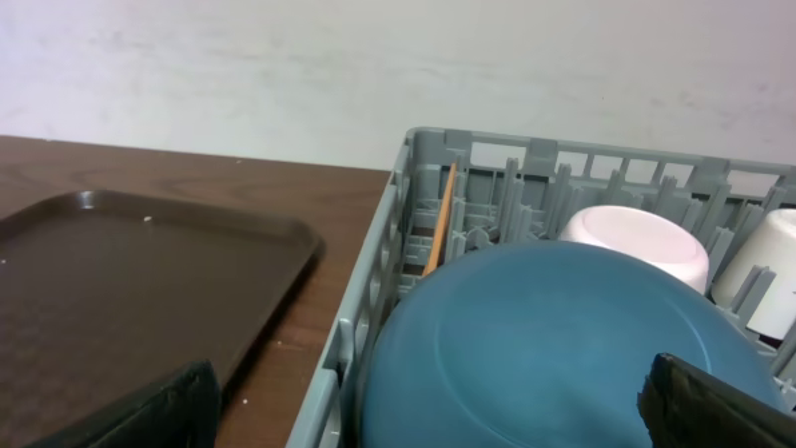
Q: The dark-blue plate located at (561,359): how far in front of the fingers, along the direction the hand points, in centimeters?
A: 7.2 cm
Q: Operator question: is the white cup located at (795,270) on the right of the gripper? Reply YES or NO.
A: YES
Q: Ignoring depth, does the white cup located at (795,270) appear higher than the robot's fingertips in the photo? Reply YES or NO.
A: YES
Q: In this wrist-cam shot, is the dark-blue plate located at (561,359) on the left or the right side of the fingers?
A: right
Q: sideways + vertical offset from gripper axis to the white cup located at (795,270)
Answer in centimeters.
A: right by 27.0 cm, then down by 8.2 cm
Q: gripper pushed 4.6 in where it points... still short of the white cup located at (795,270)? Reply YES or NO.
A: YES
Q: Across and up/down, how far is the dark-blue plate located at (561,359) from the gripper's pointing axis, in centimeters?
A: right by 5.7 cm, then down by 5.1 cm
